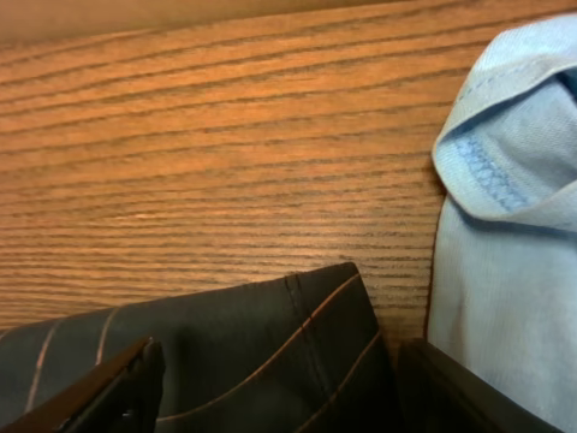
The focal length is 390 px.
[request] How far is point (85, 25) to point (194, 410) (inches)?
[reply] 6.1 in
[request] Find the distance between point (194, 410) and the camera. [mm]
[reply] 104 mm
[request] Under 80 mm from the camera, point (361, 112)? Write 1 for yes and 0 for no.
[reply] 0
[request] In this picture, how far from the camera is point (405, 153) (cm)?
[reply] 12.6 cm
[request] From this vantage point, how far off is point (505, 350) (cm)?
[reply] 9.0 cm
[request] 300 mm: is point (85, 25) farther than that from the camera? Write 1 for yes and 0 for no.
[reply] 0
